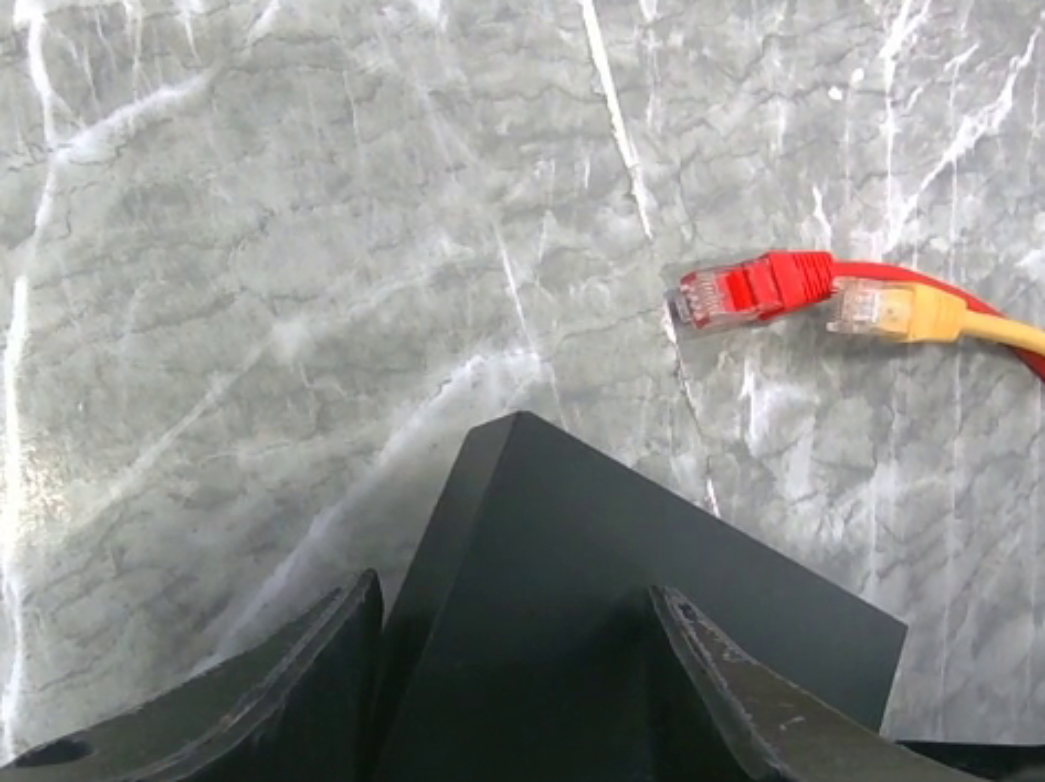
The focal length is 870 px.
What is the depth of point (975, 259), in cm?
23.9
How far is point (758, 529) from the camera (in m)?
0.198
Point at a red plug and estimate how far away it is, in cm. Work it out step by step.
Position in the image: (745, 292)
Endpoints: (672, 310), (831, 271)
Size in the image = √((831 − 672)² + (310 − 271)²) = 164 px
Physical size ≈ 3.7 cm
Depth = focal length × physical size ÷ size in the image = 870 × 3.7 ÷ 164 = 19.6 cm
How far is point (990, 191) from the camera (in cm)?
24.5
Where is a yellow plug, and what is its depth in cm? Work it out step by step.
Position in the image: (889, 310)
Endpoints: (896, 338), (900, 283)
Size in the image = √((900 − 896)² + (338 − 283)²) = 55 px
Physical size ≈ 1.3 cm
Depth = focal length × physical size ÷ size in the image = 870 × 1.3 ÷ 55 = 20.6 cm
